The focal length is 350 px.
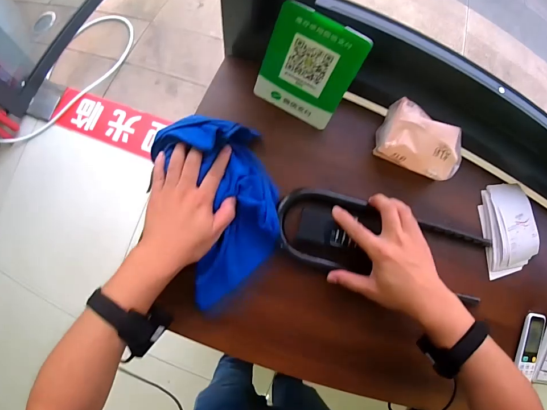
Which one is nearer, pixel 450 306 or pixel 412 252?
pixel 450 306

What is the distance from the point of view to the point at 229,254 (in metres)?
0.430

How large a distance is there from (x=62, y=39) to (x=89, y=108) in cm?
39.6

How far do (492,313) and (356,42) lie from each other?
0.445 metres

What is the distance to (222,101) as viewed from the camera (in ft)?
1.585

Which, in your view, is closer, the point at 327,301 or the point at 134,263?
the point at 134,263

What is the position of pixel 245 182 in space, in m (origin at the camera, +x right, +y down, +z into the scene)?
(-0.036, -0.028, 0.442)

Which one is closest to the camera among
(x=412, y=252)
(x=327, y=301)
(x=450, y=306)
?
(x=450, y=306)

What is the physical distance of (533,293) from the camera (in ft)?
1.513

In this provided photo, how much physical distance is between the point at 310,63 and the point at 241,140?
0.435 ft

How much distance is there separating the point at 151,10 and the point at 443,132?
1712mm

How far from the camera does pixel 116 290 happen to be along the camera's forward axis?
0.337 m

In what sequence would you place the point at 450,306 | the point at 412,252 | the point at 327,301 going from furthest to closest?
the point at 327,301, the point at 412,252, the point at 450,306

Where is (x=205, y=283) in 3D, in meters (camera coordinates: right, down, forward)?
(-0.085, 0.097, 0.421)

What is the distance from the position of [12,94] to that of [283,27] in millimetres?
1569

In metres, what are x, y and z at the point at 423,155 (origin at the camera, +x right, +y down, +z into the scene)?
(0.198, -0.068, 0.432)

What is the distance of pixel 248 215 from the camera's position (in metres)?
0.436

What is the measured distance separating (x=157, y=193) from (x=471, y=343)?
412 mm

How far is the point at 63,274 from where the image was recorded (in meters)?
1.650

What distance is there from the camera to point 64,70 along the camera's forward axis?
1.436 metres

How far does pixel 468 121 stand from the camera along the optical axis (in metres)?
0.481

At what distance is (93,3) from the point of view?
1321 mm

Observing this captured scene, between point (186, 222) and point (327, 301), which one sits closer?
point (186, 222)
